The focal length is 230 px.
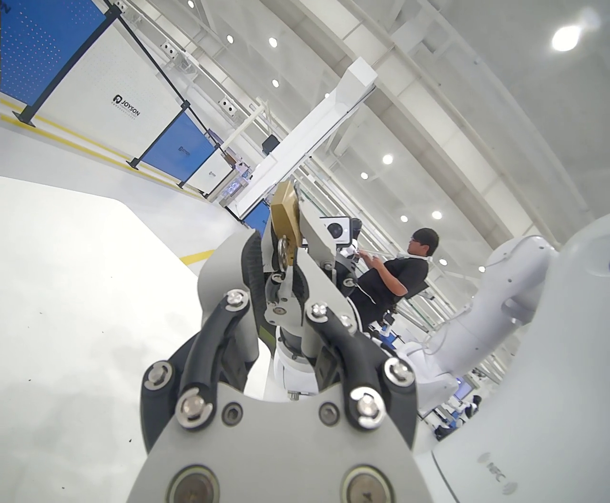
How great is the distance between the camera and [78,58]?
160.2 cm

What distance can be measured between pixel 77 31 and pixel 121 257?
2293 mm

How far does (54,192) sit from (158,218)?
7.462ft

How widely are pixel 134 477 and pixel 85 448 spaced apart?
0.055 metres

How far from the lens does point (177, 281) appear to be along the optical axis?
54.3 cm

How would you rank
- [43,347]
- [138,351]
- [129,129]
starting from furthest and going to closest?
[129,129] → [138,351] → [43,347]

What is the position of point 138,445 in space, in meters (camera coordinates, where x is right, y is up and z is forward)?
(-0.160, -0.204, 0.226)

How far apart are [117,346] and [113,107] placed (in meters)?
2.973

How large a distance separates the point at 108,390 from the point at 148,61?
9.893ft

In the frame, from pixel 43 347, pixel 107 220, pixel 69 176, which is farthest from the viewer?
pixel 69 176

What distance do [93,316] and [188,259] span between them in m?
2.144

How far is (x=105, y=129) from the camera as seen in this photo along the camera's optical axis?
7.716 ft

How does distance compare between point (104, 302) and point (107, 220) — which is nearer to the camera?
point (104, 302)

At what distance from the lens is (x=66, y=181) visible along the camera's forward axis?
1.542 metres

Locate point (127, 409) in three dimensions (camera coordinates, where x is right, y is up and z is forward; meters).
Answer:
(-0.185, -0.179, 0.248)

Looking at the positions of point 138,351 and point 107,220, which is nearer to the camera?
point 138,351

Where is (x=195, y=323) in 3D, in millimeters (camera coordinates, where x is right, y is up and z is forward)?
(-195, -145, 475)

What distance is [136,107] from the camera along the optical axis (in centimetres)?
242.2

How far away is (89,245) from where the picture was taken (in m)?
0.390

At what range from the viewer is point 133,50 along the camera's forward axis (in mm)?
1912

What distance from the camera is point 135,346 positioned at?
32.0cm

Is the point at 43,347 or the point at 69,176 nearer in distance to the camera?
the point at 43,347

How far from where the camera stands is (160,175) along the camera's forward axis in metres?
3.745
